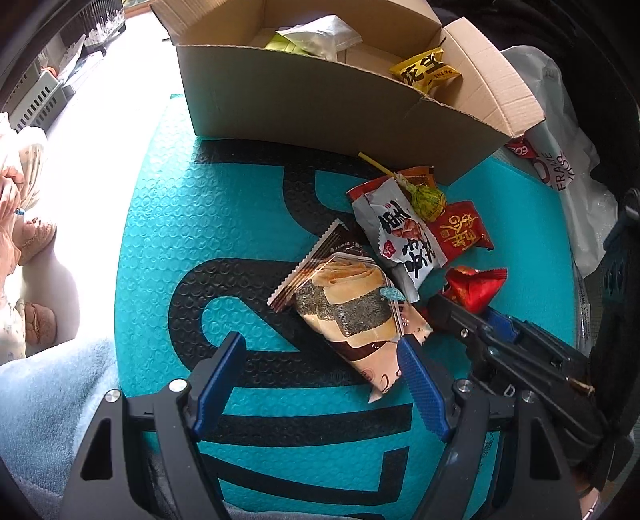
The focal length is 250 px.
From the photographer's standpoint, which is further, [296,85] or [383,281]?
[383,281]

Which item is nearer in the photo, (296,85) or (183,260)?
(296,85)

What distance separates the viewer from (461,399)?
6.2 cm

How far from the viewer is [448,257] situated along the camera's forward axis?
174 millimetres

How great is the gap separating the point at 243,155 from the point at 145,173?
8.1 cm

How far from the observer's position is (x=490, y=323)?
0.14 meters

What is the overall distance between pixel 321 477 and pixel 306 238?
175 millimetres

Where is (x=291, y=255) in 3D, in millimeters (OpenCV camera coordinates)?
(-18, -10, 157)

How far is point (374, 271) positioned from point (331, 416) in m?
0.10

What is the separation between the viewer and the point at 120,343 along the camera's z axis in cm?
12.3

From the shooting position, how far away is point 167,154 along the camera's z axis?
0.492 feet

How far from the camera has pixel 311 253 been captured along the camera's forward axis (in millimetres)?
143

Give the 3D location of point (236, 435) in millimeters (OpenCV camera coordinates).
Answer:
(-55, 109, 129)

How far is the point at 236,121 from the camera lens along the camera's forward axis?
14.2 cm

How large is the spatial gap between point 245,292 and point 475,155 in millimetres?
197

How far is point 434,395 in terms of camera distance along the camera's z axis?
0.07 m

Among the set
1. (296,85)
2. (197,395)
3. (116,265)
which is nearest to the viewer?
(197,395)
